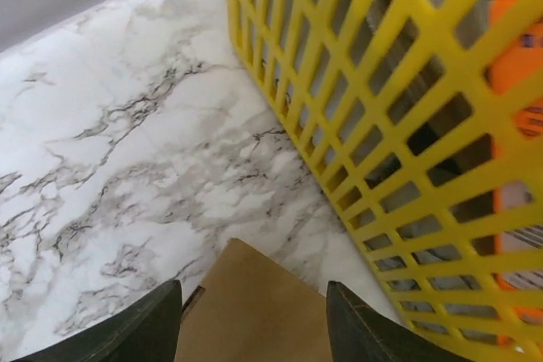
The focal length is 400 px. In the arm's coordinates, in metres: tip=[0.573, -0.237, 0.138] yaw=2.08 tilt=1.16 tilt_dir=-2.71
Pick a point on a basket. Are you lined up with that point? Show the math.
Basket: at (310, 45)
Going straight down, the gripper lands at: (238, 308)
Error right in the picture ≈ 0.025 m
Error up in the picture ≈ 0.115 m
Picture right, in the arm's axes = (cos(yaw), sin(yaw)) = (cos(2.08), sin(2.08)) = (-0.487, 0.873)
Picture up, in the arm's axes = (-sin(yaw), cos(yaw)) = (-0.873, -0.487)
Move = error right × picture right + error up × picture up = 0.025 × (-0.487, 0.873) + 0.115 × (-0.873, -0.487) = (-0.113, -0.034) m
New position = tip + move = (0.573, -0.237) + (-0.113, -0.034) = (0.460, -0.271) m
Length of the move = √((-0.113)² + (-0.034)²) = 0.118 m
Lined up (within 0.02 m)? 0.118 ≥ 0.02, so no
